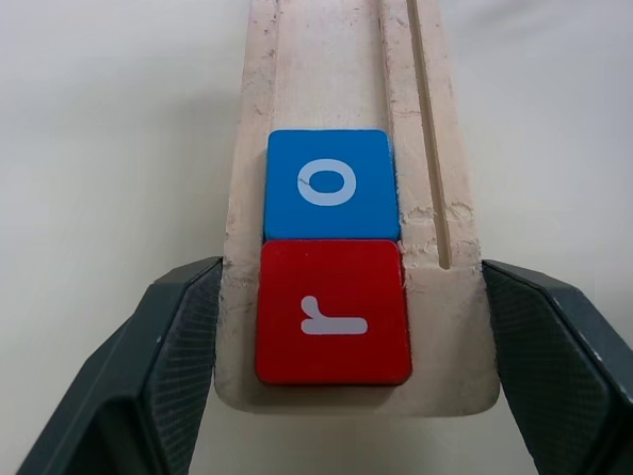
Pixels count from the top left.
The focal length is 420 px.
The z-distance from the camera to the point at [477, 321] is 90 mm.
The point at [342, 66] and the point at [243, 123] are 36 mm apart.
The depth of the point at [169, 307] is 70 mm.
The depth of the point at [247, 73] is 126 mm.
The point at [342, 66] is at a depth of 127 mm.
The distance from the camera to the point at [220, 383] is 88 mm.
